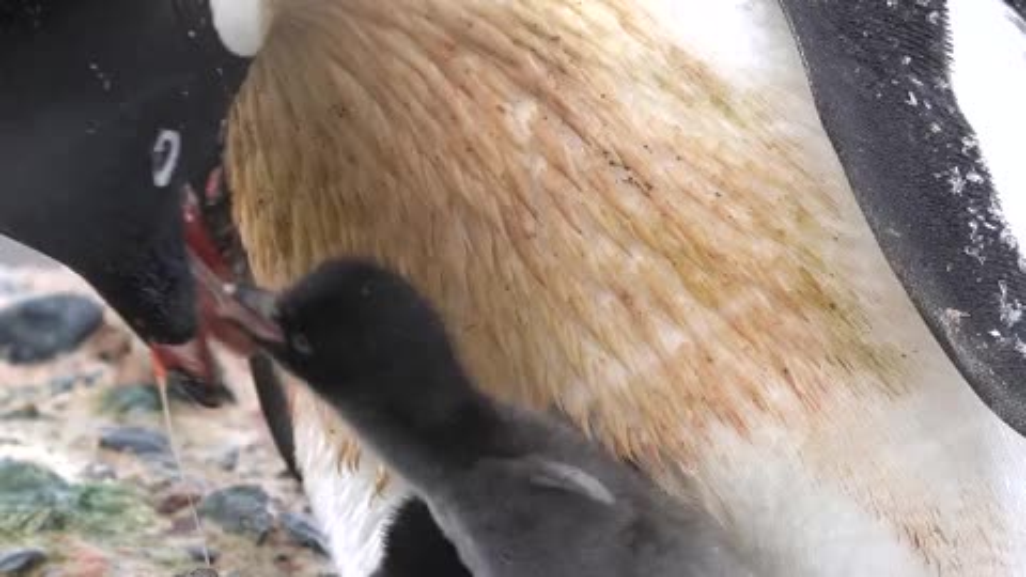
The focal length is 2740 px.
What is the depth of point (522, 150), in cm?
136.5
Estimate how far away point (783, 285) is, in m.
1.403
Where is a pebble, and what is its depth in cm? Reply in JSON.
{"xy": [240, 511], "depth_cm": 158.7}
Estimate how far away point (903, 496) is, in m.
1.439
